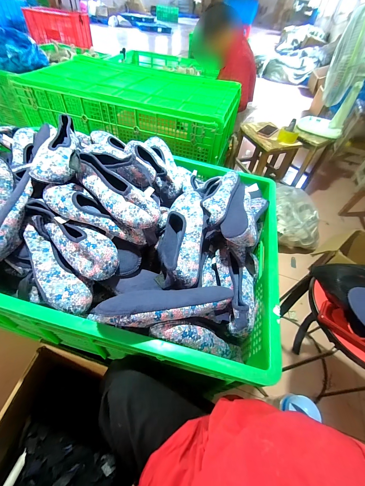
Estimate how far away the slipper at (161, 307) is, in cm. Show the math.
Edges: (91, 311), (230, 302)
Real span parallel to the image plane ≈ 27.3 cm
Span in the image = √((230 − 91)² + (311 − 302)²) = 139 px
Focal length ≈ 210 px
Depth = focal length × real span / span in the image = 210 × 27.3 / 139 = 41.2 cm
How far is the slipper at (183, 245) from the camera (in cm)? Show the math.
Edges: (184, 192), (175, 287)
Real span parallel to the image plane ≈ 24.2 cm
Span in the image = √((184 − 175)² + (287 − 192)²) = 95 px
Depth = focal length × real span / span in the image = 210 × 24.2 / 95 = 53.5 cm
